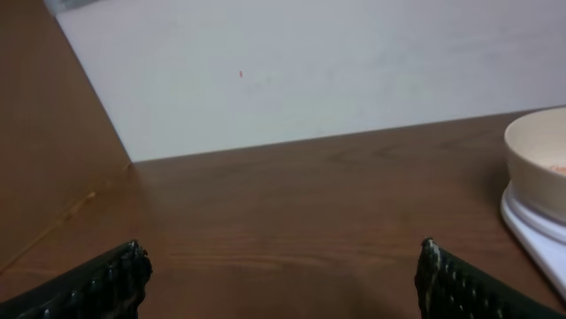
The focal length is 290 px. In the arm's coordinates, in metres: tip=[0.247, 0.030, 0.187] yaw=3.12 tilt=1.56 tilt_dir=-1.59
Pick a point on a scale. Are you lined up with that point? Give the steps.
Scale: at (539, 231)
Where the gripper would land, going straight down: below the picture
Gap right in the picture ≈ 0.218 m
Gap up in the picture ≈ 0.147 m
Picture right, in the arm's axes = (cos(yaw), sin(yaw)) = (cos(3.12), sin(3.12)) = (-1.000, 0.022)
Picture up, in the arm's axes = (-sin(yaw), cos(yaw)) = (-0.022, -1.000)
Move = gap right * picture right + gap up * picture up = 0.218 * (-1.000, 0.022) + 0.147 * (-0.022, -1.000) = (-0.221, -0.142) m
Goal = tip + move = (0.247, 0.030) + (-0.221, -0.142) = (0.026, -0.112) m
Length of the move = sqrt((-0.221)^2 + (-0.142)^2) = 0.263 m
Lined up (within 0.02 m)? 0.263 >= 0.02, so no
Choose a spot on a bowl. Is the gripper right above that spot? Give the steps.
Bowl: at (535, 134)
Where the gripper would land, going straight down: below the picture
Gap right in the picture ≈ 0.274 m
Gap up in the picture ≈ 0.240 m
Picture right, in the arm's axes = (cos(yaw), sin(yaw)) = (cos(3.12), sin(3.12)) = (-1.000, 0.022)
Picture up, in the arm's axes = (-sin(yaw), cos(yaw)) = (-0.022, -1.000)
Move = gap right * picture right + gap up * picture up = 0.274 * (-1.000, 0.022) + 0.240 * (-0.022, -1.000) = (-0.279, -0.234) m
Goal = tip + move = (0.247, 0.030) + (-0.279, -0.234) = (-0.032, -0.204) m
Length of the move = sqrt((-0.279)^2 + (-0.234)^2) = 0.364 m
Lined up (within 0.02 m)? 0.364 >= 0.02, so no
